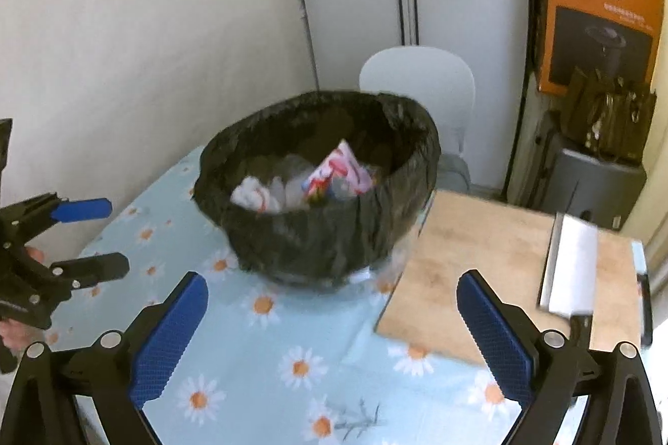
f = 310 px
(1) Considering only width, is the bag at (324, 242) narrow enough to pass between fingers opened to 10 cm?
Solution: No.
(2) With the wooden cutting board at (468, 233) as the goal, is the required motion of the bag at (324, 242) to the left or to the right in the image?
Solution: right
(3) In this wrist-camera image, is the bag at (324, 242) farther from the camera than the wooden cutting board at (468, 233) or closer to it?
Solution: closer
